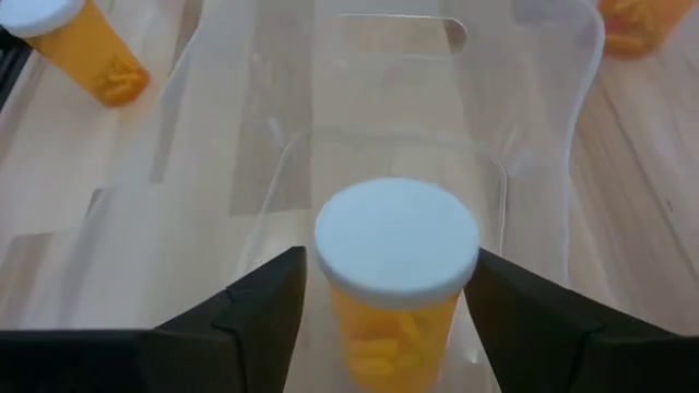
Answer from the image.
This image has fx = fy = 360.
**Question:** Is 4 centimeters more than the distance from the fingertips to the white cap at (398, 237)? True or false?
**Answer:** true

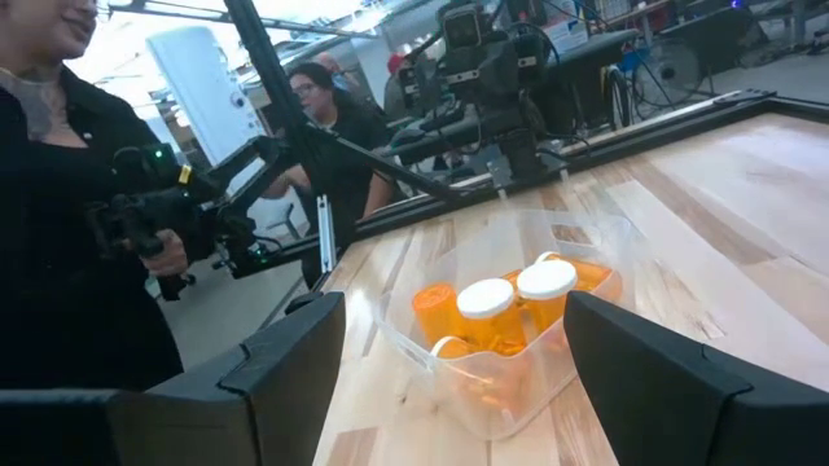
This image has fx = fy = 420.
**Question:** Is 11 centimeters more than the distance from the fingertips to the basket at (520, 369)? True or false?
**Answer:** false

